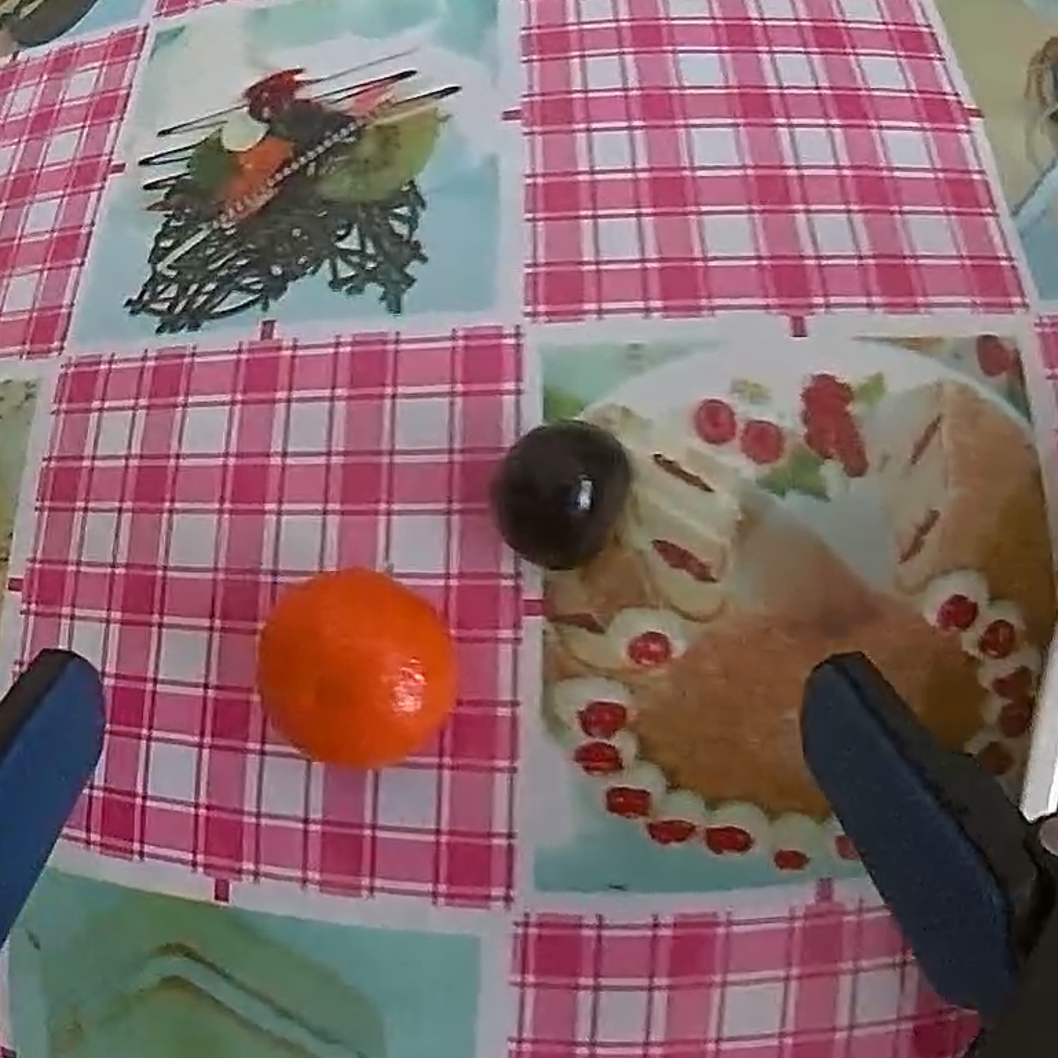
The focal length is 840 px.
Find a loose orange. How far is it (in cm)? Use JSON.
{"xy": [357, 663], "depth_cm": 13.7}
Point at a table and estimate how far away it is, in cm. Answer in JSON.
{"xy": [740, 160], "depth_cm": 19.1}
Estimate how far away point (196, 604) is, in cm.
17.8
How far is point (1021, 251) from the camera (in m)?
0.17
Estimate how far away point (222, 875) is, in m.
0.15
